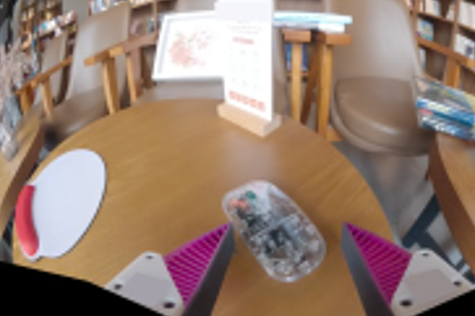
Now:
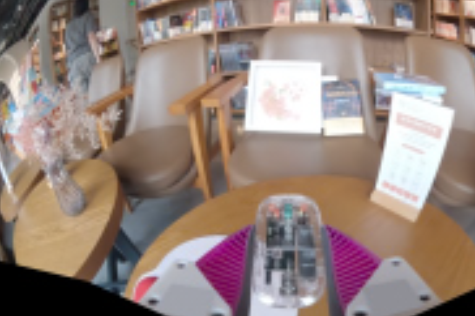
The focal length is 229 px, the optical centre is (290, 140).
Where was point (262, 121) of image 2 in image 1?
[169, 69]
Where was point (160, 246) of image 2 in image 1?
[45, 165]
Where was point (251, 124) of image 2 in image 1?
[159, 72]
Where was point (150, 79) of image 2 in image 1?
[85, 46]
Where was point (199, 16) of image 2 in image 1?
out of view
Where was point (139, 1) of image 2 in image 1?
out of view
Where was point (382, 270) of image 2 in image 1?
on the gripper
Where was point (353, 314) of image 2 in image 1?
on the gripper
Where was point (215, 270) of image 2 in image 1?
on the gripper
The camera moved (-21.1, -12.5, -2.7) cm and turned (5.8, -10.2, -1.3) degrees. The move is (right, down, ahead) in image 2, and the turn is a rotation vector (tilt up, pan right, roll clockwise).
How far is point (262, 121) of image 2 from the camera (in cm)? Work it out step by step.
Same point in image 1: (169, 69)
Lens distortion: too large to triangulate
Estimated depth ≈ 90.2 cm
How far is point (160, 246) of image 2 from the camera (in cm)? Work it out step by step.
Same point in image 1: (45, 165)
Lens distortion: too large to triangulate
Estimated depth ≈ 33.1 cm
